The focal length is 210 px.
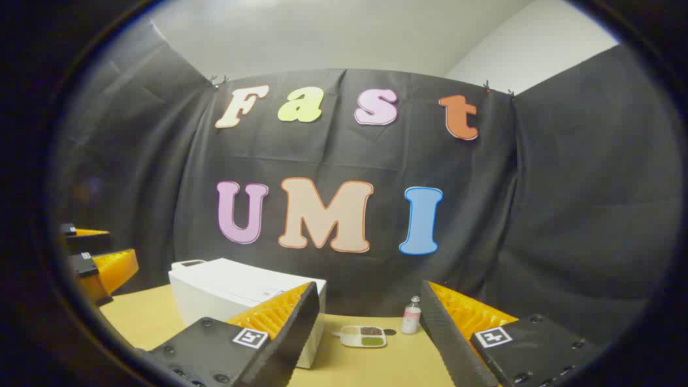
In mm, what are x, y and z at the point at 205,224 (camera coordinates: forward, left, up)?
(874, 702, -166)

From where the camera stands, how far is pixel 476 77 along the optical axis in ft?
3.839

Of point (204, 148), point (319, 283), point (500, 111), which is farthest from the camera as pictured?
point (204, 148)

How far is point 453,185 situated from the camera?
78.0cm

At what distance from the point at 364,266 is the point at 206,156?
3.280 ft

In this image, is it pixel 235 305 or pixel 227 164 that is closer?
pixel 235 305

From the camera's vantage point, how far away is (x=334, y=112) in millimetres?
893

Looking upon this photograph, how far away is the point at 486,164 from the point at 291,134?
87.8 centimetres

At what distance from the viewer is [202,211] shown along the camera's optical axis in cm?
88.4

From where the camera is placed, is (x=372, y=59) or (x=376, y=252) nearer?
(x=376, y=252)

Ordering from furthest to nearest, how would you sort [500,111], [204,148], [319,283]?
[204,148], [500,111], [319,283]

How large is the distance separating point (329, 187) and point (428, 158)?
1.412ft

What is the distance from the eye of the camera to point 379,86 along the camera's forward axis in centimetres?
89.8

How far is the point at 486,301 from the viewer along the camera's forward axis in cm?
69.4

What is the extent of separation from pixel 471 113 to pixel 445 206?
0.532 metres

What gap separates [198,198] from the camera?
895mm

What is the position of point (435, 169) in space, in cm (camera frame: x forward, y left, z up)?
(79.6, -37.3, 11.5)

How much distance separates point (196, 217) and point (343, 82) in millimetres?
1076

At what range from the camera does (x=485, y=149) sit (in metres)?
0.758

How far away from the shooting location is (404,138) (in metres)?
0.834

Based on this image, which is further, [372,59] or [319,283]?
[372,59]

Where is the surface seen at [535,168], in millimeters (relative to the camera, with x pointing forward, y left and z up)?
(571, -757, 124)

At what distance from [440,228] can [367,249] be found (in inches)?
12.30
